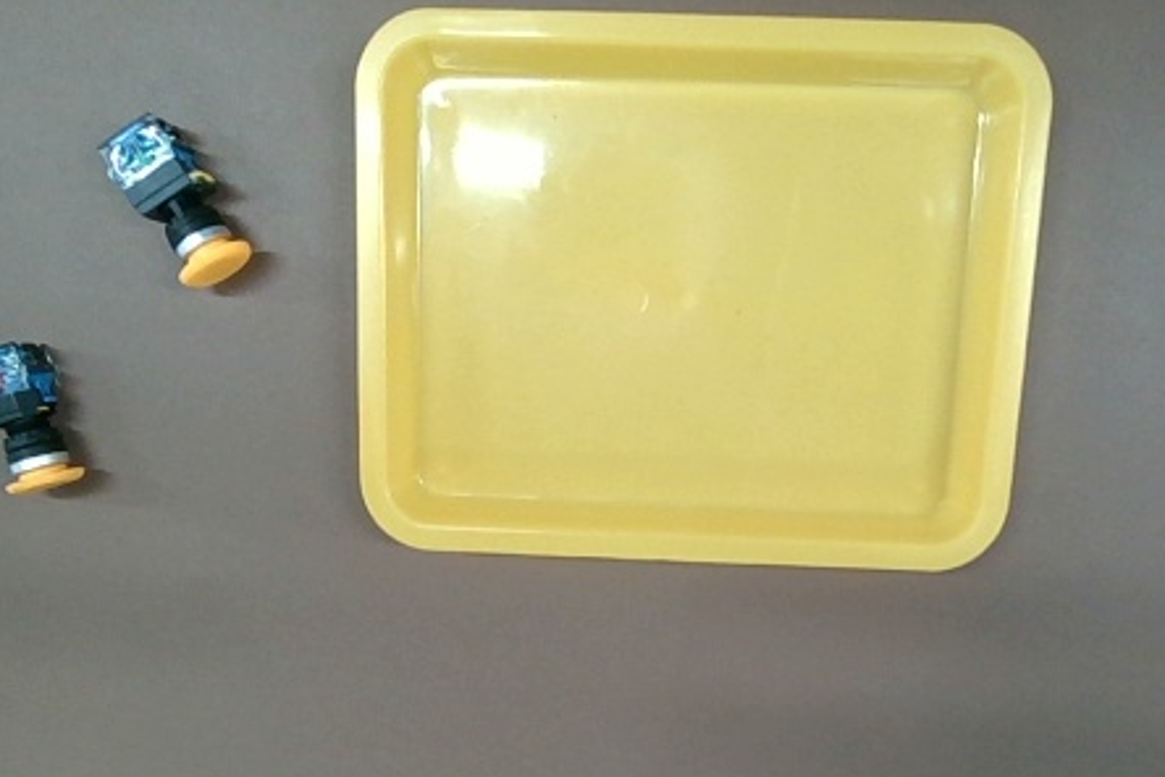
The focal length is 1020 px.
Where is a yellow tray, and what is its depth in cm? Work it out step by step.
Location: (696, 266)
Endpoints: (359, 278), (1031, 299)
Size in pixels = sqrt((1031 - 359)^2 + (299 - 278)^2) = 672 px
Actual size ≈ 33.6 cm
Depth = focal length * actual size / size in pixels = 1020 * 33.6 / 672 = 51.0 cm
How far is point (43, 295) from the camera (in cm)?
54.5
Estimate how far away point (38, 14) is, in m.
0.516
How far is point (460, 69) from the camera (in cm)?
51.1
